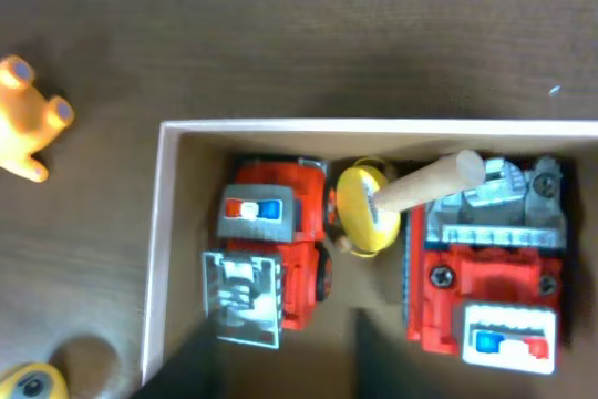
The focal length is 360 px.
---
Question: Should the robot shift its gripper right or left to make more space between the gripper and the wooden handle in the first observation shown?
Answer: left

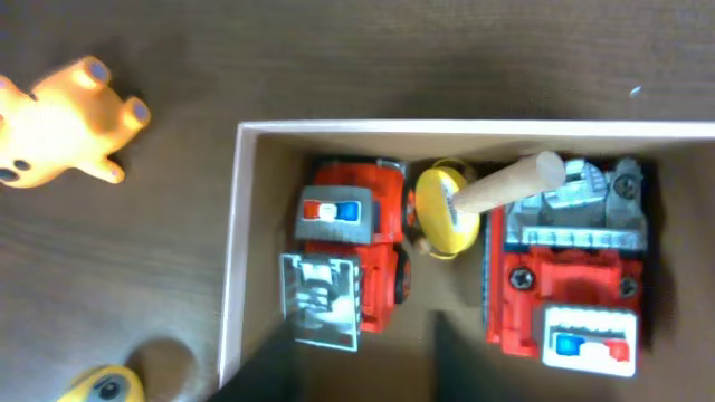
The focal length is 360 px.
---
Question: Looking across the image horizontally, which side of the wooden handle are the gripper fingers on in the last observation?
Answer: left

